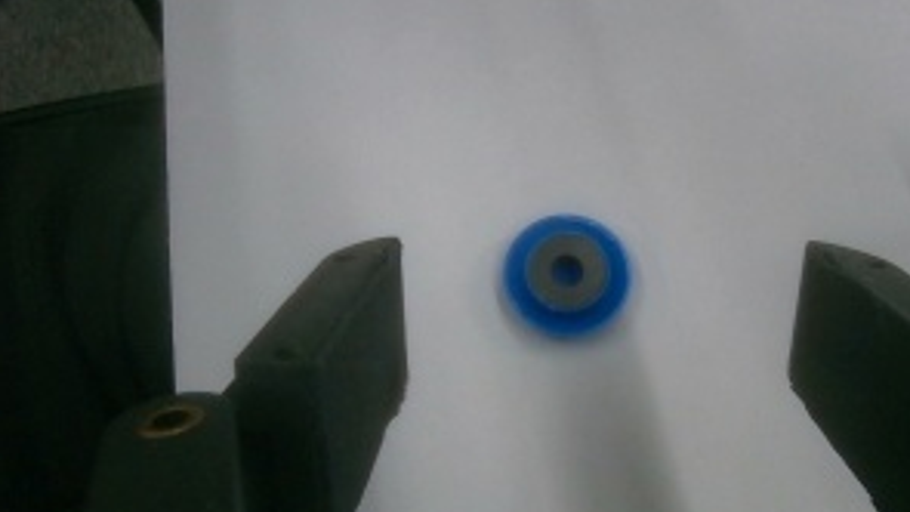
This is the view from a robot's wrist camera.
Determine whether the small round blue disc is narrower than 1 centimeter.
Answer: No
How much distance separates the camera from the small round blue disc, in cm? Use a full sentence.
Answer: The estimated depth of the small round blue disc from the camera is 15.7 centimeters.
